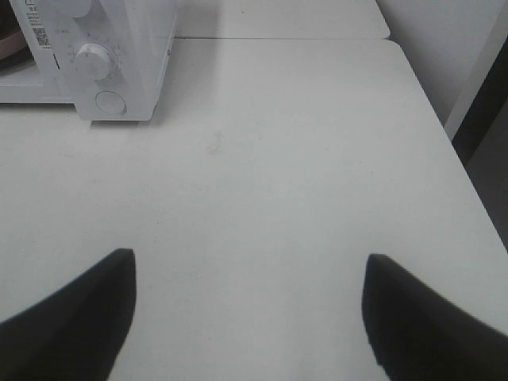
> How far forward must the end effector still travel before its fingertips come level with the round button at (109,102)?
39.9 cm
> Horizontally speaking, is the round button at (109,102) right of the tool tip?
nope
